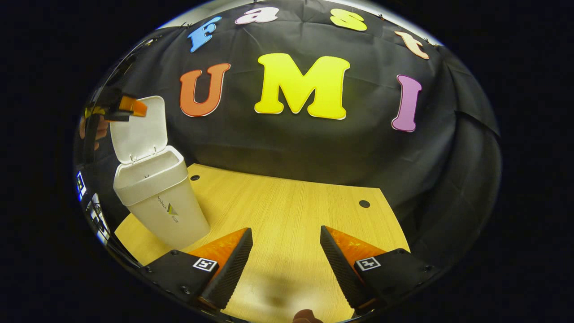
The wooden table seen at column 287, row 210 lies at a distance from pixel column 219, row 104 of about 0.565m.
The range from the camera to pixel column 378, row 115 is 0.459m.
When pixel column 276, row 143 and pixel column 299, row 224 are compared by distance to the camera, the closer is pixel column 299, row 224.
